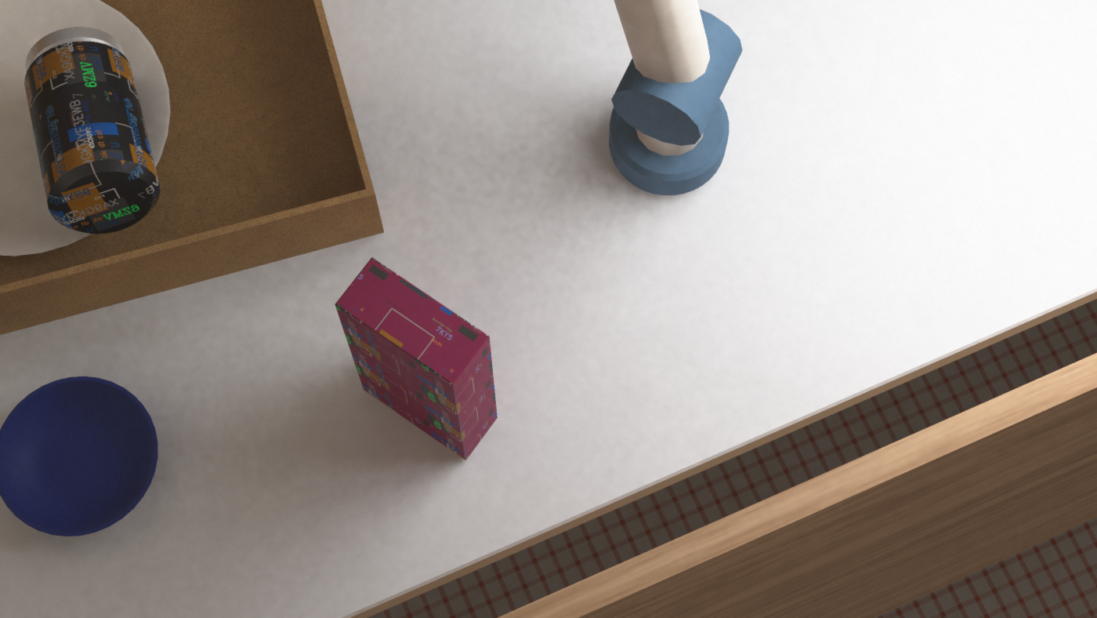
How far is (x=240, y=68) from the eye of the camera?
4.624 ft

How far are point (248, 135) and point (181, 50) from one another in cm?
9.0

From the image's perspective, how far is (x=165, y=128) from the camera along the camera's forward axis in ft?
4.489

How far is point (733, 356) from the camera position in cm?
133.8

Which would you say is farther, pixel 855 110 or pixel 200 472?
pixel 855 110

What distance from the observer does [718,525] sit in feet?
3.734

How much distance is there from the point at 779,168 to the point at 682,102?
16.8cm

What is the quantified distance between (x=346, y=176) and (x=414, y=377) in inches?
9.93

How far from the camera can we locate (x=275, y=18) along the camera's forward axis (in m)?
1.423

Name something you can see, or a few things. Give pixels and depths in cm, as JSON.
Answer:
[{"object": "jar", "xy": [89, 132], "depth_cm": 127.8}]

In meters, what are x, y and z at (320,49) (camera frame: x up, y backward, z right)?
(0.200, -1.415, -0.175)

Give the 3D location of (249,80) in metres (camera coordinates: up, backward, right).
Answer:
(0.175, -1.406, -0.229)

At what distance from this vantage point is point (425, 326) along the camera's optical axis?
114.4cm

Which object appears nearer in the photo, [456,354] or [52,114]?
[456,354]

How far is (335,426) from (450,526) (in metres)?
0.111

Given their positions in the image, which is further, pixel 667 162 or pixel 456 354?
pixel 667 162

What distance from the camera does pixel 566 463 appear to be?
1312mm

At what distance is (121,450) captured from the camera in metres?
1.311
